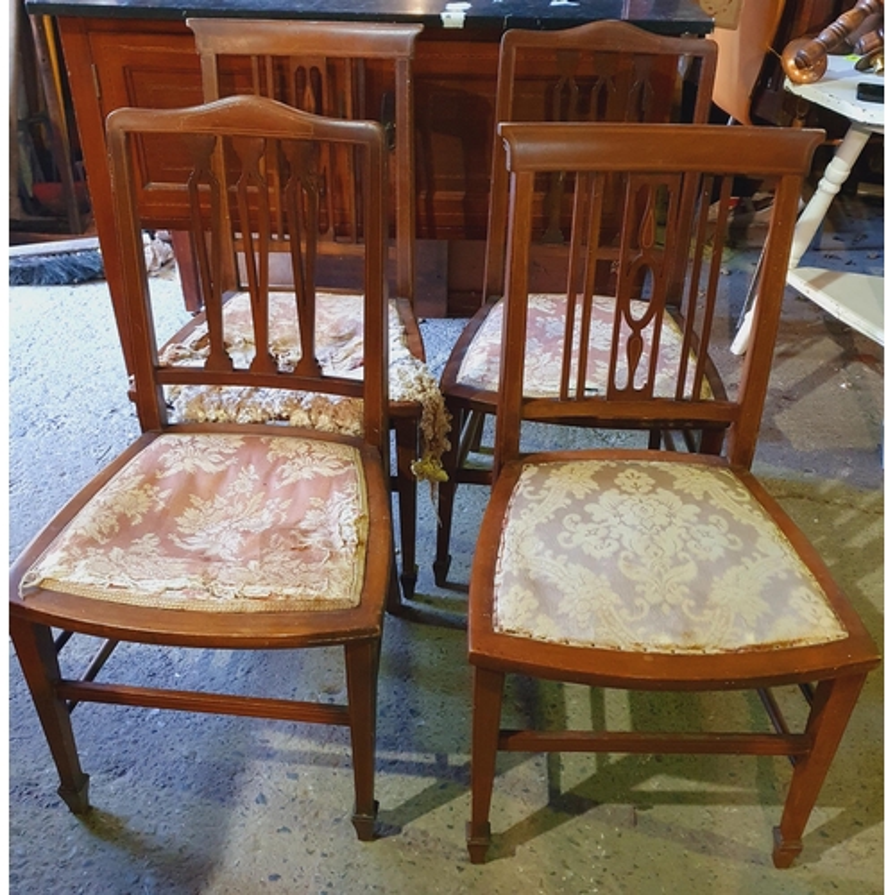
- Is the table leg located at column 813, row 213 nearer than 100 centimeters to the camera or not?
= Nope
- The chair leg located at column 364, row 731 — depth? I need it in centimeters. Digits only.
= 151.9
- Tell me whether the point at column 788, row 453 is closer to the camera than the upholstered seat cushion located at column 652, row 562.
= Nope
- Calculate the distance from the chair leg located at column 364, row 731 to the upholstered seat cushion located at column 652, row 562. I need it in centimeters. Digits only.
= 38.7
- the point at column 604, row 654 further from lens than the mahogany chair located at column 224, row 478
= Nope
